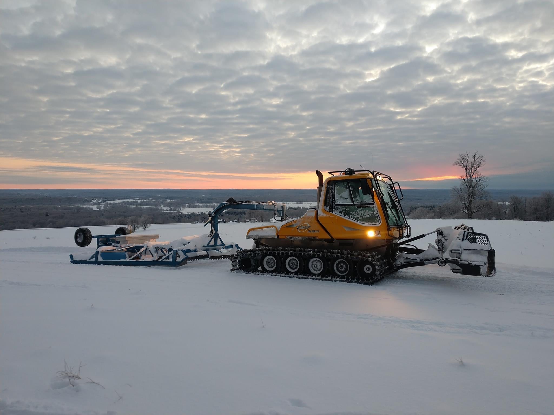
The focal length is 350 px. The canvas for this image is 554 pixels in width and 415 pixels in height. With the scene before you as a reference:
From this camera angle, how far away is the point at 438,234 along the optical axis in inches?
374

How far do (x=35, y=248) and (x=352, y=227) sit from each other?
15.6 meters

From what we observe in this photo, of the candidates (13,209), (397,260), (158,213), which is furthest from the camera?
(13,209)

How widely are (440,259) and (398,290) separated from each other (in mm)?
1407

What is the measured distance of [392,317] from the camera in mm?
5980

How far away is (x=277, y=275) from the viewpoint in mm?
9914

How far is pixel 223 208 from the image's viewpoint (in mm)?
11945

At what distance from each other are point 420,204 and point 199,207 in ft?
149

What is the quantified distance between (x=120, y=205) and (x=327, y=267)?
79530 mm

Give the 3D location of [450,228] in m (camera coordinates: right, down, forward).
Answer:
(4.61, 0.55, 9.34)

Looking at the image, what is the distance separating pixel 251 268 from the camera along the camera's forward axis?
413 inches

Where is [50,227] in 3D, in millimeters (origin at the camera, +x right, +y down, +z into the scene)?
(-21603, 1950, 33531)

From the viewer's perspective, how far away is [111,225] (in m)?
35.7

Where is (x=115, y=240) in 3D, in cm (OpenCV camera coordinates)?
(-605, 125, 1316)

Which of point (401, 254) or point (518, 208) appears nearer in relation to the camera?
point (401, 254)

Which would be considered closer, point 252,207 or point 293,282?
point 293,282

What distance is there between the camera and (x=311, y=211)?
32.7 ft

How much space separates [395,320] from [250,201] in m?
7.10

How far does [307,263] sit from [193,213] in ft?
151

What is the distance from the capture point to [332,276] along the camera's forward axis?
30.6ft

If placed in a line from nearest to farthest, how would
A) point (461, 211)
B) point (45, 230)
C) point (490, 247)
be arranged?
1. point (490, 247)
2. point (45, 230)
3. point (461, 211)

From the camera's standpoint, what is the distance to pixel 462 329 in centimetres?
545

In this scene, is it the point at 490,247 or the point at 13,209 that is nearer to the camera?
the point at 490,247
